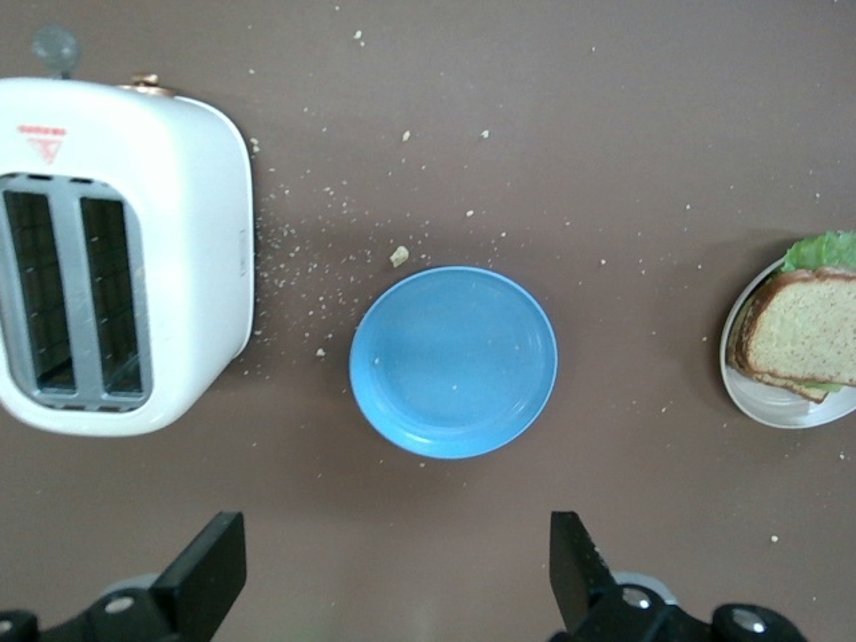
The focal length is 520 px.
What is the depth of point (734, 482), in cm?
58.8
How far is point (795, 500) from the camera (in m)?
0.603
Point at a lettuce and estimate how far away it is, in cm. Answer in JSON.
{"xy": [827, 250], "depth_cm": 45.8}
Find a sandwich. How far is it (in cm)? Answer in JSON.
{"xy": [792, 340], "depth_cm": 46.6}
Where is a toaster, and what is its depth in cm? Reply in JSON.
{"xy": [126, 186], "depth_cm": 29.2}
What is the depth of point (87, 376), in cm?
33.2
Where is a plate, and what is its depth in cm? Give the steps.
Pixel: (456, 355)
Endpoints: (382, 434), (524, 291)
Size in pixels = √((524 − 382)² + (434 − 291)²) = 202 px
True size ≈ 19.7 cm
Distance from the camera = focal length × true size / size in pixels = 520 × 19.7 / 202 = 50.7 cm
